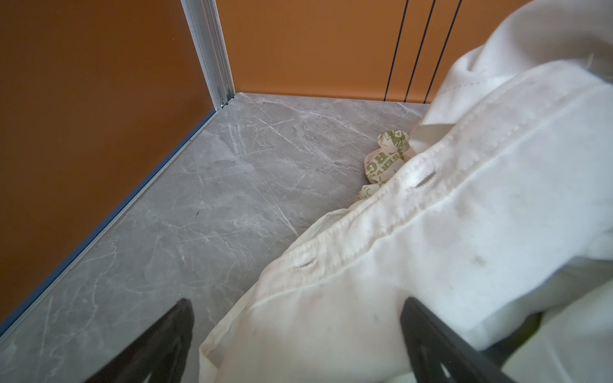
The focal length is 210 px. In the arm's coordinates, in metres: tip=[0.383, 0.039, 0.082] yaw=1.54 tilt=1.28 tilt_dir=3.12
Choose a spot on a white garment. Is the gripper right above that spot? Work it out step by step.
White garment: pixel (496, 205)
Where the gripper would land: (301, 352)
Offset right in the picture ~ 0.080 m
Offset up in the picture ~ 0.023 m
Picture right, in the arm's axes = (cos(yaw), sin(yaw)) = (cos(1.54), sin(1.54)) = (0.031, 1.000)
Picture up, in the arm's axes = (-sin(yaw), cos(yaw)) = (-1.000, 0.031)
Move = offset right * picture right + offset up * picture up = 0.080 * (0.031, 1.000) + 0.023 * (-1.000, 0.031) = (-0.021, 0.081) m
Goal = tip + move = (0.383, 0.039) + (-0.021, 0.081) = (0.362, 0.120) m
Length of the move = sqrt((-0.021)**2 + 0.081**2) = 0.084 m
Lined up (within 0.02 m)? 0.084 >= 0.02, so no
